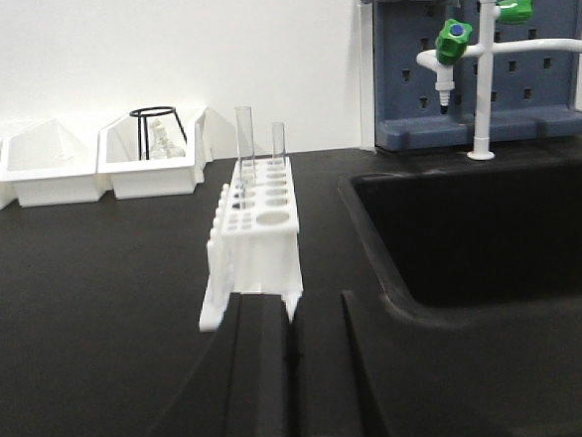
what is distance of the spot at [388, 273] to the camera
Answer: Roughly 0.525 meters from the viewpoint.
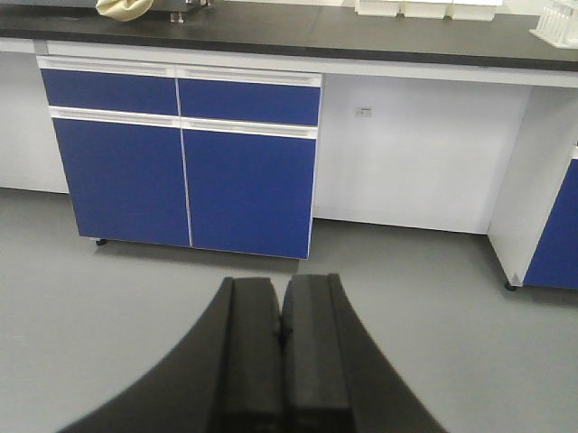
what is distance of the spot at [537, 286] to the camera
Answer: Roughly 1.457 meters from the viewpoint.
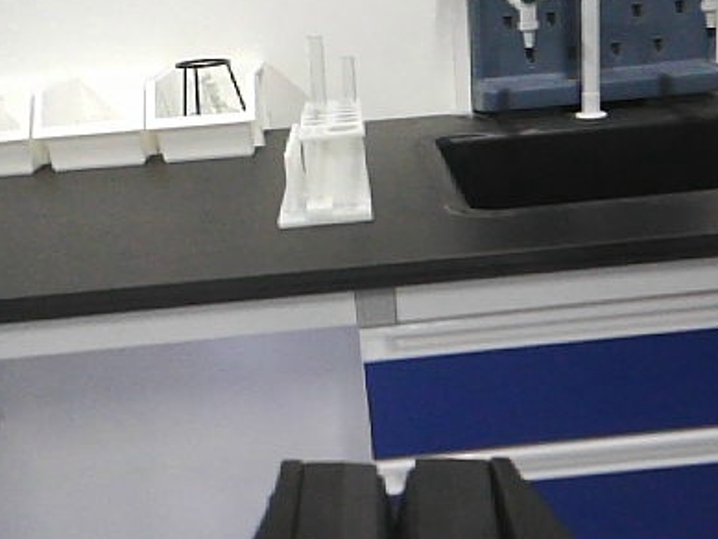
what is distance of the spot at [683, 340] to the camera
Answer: Roughly 0.870 meters from the viewpoint.
